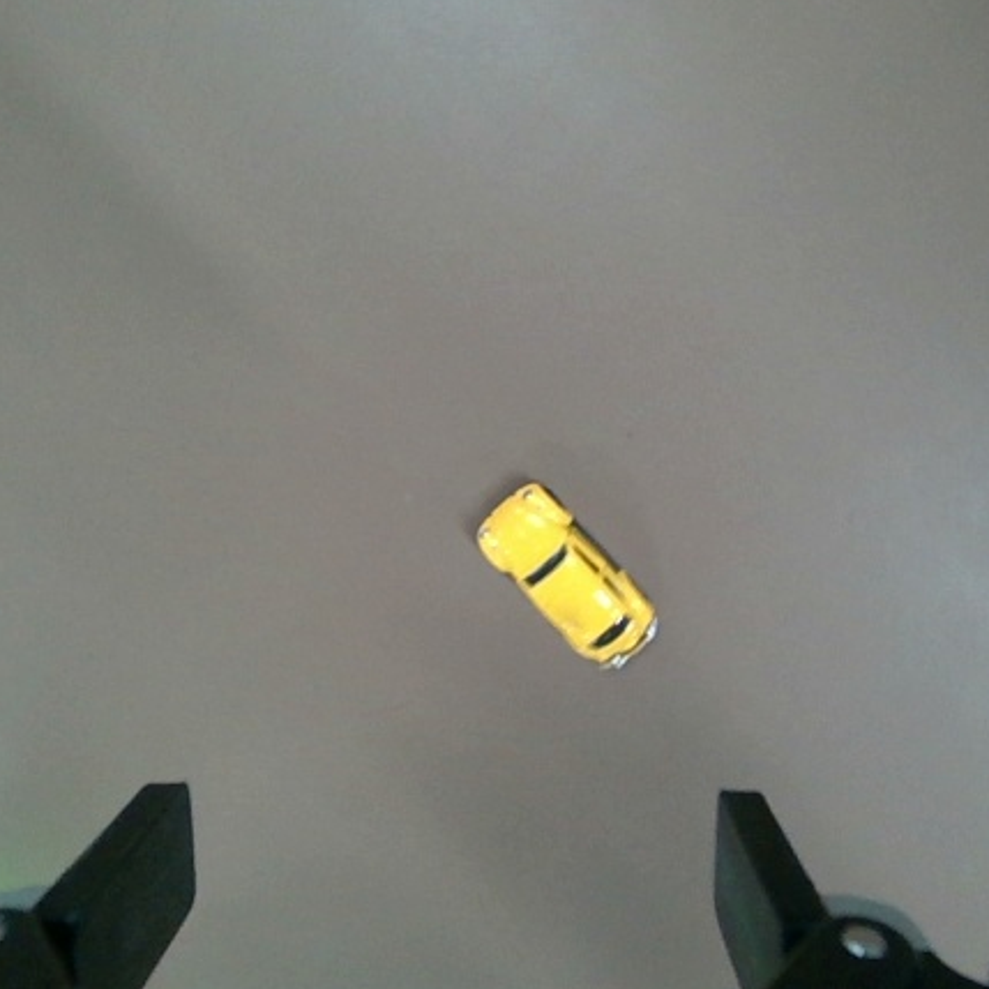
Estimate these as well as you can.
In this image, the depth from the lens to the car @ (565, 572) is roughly 46.0 centimetres.
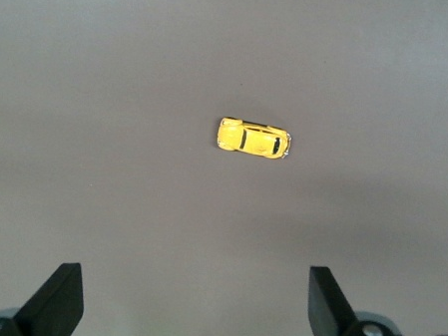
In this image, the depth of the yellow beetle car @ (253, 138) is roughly 56.1 centimetres.
